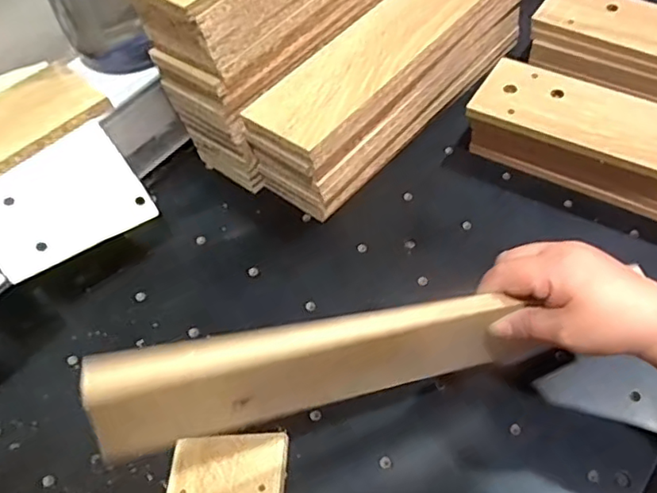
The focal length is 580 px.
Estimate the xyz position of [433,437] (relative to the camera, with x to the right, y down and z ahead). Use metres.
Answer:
(0.089, 0.159, 0.465)

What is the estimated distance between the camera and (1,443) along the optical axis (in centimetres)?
54.5

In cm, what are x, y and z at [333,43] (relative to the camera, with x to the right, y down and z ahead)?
(1.2, -21.0, 63.6)

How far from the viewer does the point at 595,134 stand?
0.54m

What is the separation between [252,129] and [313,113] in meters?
0.06

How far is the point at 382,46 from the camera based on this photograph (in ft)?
2.02

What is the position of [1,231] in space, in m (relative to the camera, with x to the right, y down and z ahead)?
(-0.270, -0.009, 0.558)

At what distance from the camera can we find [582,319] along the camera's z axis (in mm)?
329

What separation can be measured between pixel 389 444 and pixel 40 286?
1.282 feet

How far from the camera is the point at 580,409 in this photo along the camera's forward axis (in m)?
0.46

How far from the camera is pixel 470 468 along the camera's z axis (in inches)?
17.46

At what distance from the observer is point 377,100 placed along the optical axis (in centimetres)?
58.1

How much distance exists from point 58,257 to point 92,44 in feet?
0.70

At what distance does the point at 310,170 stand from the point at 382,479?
0.29 meters

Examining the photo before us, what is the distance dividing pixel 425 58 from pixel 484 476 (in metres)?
0.42

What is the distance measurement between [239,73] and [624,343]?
40.9cm

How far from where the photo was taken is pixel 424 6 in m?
0.65

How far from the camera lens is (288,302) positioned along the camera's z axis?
1.895 feet
